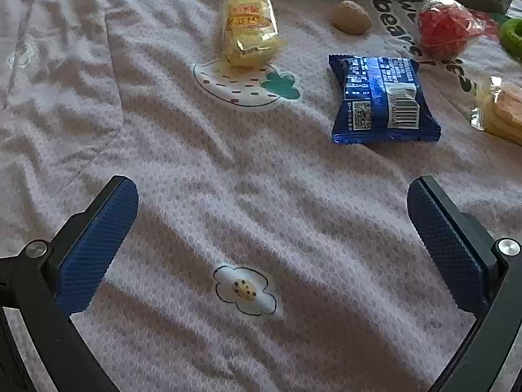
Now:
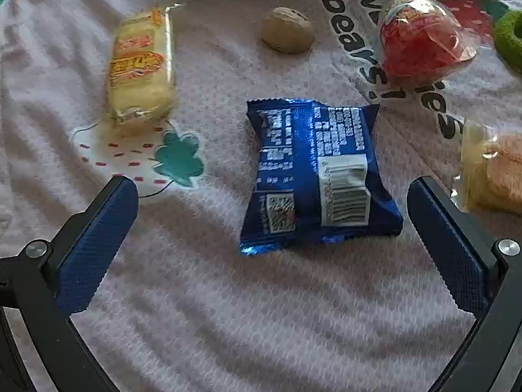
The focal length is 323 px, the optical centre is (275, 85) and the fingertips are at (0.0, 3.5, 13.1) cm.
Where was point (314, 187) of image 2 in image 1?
[383, 98]
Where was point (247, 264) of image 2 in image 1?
[335, 155]
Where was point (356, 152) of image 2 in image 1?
[408, 82]
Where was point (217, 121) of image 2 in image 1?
[307, 67]
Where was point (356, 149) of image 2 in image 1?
[408, 80]
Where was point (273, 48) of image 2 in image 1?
[341, 29]
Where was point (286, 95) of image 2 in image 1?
[355, 55]
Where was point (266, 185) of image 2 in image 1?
[352, 95]
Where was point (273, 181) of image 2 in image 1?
[356, 93]
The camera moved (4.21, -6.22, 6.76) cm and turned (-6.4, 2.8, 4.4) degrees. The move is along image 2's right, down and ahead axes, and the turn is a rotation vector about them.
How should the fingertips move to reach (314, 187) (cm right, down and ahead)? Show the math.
In image 1: (383, 98)
Lens distortion: small
Without the rotation = (383, 98) rotated by (6.4, -2.8, -4.4) degrees = (365, 54)
Shift in y = 54 − 187 = -133 px
Pixels from centre = 54 − 85 = -31 px
Depth = (focal length × move down − pixels from centre × move ahead) / shift = (323 × (-6.22) − (-31) × 6.76) / (-133) = (-2009.06 − (-209.56)) / (-133) = -1799.5 / (-133) = 13.5 cm
Right of the camera ≈ 1.7 cm
Down from the camera ≈ 4.4 cm
From the fingertips = (right, down, depth) − fingertips = (1.7, 4.4, 13.5) − (0.0, 3.5, 13.1) = (1.7, 0.9, 0.4) cm
Between the fingers? maybe
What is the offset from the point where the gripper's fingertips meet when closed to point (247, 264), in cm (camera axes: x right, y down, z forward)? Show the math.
In image 1: (335, 155)
Lens distortion: too large to triangulate
Depth ≈ 12.8 cm
Right of the camera ≈ -1.3 cm
Down from the camera ≈ 8.0 cm
From the fingertips = (right, down, depth) − fingertips = (-1.3, 8.0, 12.8) − (0.0, 3.5, 13.1) = (-1.3, 4.5, -0.3) cm
Between the fingers? no
